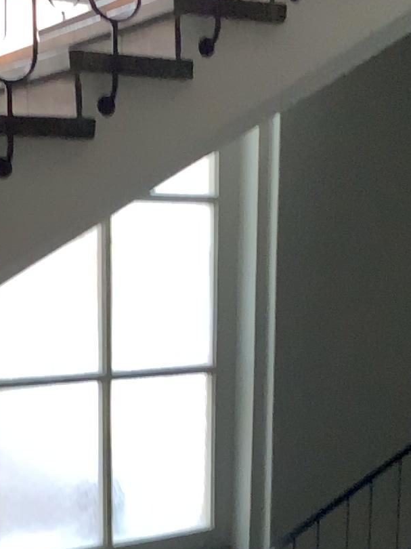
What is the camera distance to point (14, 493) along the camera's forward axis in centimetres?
491

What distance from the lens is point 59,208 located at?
9.12 ft

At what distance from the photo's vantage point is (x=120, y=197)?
9.54 ft

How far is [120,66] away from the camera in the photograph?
288 centimetres

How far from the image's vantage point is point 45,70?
285 centimetres

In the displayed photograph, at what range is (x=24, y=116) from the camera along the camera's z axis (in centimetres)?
286

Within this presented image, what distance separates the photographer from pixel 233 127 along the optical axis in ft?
10.0
